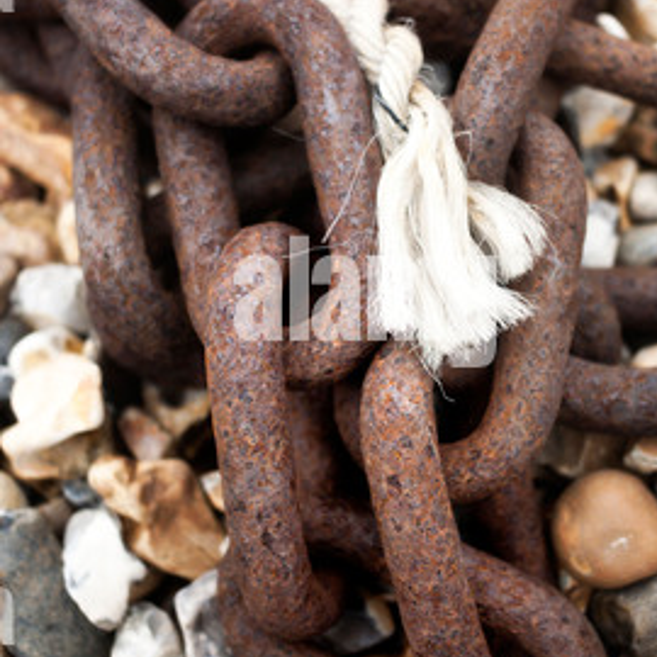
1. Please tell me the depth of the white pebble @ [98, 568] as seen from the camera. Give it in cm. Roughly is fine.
About 46 centimeters from the camera.
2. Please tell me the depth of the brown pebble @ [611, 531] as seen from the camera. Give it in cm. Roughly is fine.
About 44 centimeters from the camera.
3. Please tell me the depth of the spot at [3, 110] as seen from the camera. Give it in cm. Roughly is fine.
About 50 centimeters from the camera.
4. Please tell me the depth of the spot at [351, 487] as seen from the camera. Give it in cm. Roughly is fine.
About 44 centimeters from the camera.
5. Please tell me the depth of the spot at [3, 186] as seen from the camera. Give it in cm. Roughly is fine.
About 51 centimeters from the camera.
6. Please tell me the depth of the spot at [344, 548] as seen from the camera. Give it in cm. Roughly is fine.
About 43 centimeters from the camera.
